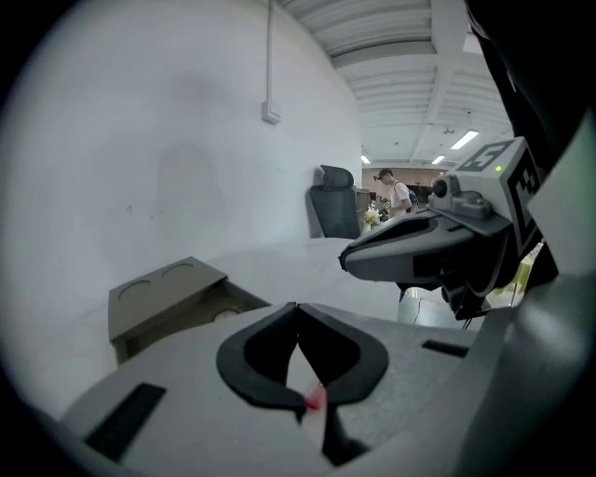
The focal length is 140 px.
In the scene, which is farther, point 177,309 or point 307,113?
point 307,113

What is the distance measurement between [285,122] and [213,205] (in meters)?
0.537

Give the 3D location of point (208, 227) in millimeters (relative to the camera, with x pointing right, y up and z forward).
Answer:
(-285, 33, 397)

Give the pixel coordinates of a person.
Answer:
(399, 191)

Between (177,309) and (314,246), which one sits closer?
(177,309)

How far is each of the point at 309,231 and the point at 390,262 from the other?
0.827 metres

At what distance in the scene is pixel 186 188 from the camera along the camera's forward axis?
32.3cm

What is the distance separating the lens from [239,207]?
48.0cm

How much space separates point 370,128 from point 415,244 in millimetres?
3869

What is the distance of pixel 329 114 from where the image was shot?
0.915 meters

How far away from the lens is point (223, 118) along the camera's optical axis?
1.152ft

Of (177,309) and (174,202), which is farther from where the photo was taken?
(174,202)

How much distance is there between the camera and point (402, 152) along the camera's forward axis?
3.707 meters

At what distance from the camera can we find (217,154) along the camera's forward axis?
37.2cm

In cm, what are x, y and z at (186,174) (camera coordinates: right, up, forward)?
(-31.5, 18.0, 31.4)

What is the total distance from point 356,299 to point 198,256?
0.450 meters

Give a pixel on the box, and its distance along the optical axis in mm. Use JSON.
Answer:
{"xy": [172, 293], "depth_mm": 188}

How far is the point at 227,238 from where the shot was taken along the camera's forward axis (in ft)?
1.510

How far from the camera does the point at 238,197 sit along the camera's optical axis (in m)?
0.471
